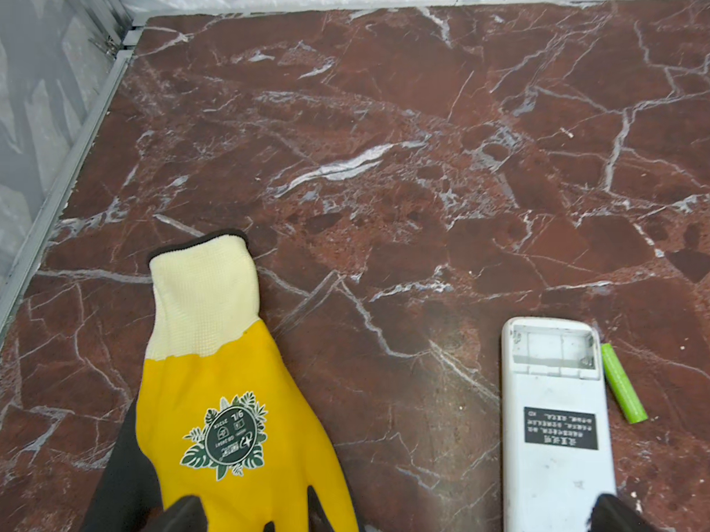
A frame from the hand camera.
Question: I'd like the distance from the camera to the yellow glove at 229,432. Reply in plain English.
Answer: I'd estimate 21.0cm.

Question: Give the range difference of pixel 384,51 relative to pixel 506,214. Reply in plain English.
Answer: Roughly 9.9cm.

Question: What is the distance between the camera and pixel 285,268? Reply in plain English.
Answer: That's 28.2cm.

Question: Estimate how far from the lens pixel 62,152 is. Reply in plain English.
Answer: That's 43.5cm.

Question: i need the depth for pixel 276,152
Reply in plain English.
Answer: About 33.4cm from the camera.

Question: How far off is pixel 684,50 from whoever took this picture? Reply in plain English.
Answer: 32.3cm, roughly.

